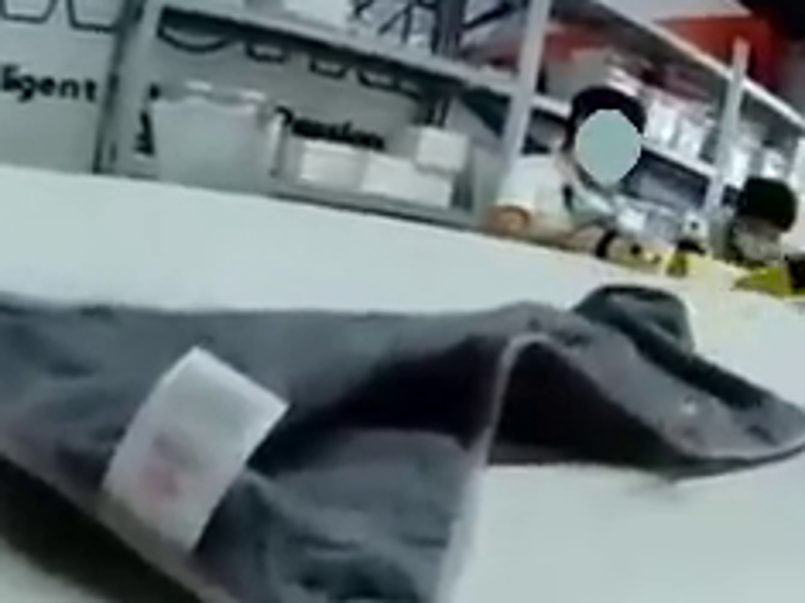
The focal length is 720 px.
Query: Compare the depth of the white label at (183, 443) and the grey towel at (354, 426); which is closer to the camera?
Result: Should be the white label.
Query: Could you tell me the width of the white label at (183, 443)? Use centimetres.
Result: The white label at (183, 443): about 3.0 cm.
